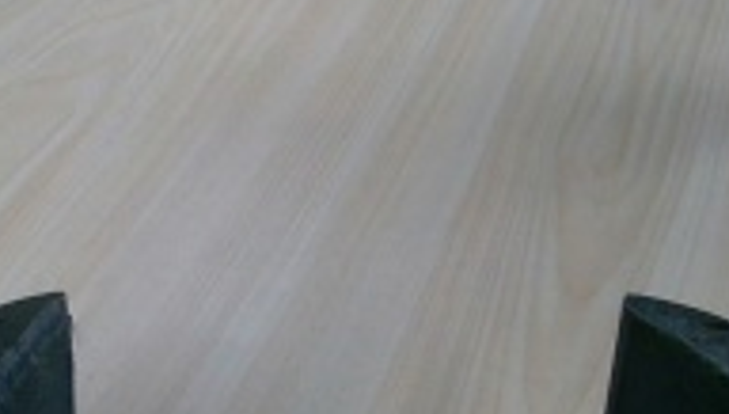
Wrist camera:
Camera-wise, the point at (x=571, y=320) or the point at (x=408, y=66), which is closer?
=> the point at (x=571, y=320)
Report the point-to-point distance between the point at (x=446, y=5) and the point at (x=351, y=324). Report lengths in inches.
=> 6.0in
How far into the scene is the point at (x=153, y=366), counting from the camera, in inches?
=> 7.6in
